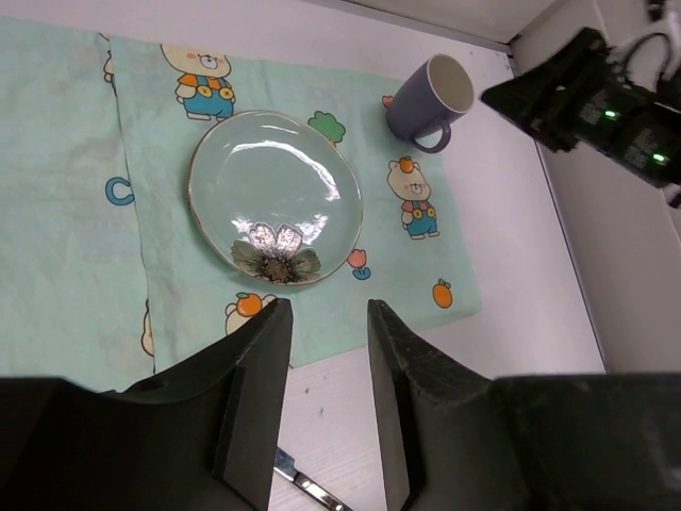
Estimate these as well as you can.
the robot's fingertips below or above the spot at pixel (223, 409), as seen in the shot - Above.
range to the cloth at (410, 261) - 54.3 cm.
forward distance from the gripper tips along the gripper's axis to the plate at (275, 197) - 26.2 cm.
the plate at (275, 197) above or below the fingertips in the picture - Above.
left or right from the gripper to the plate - Left.
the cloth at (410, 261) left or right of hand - Right.
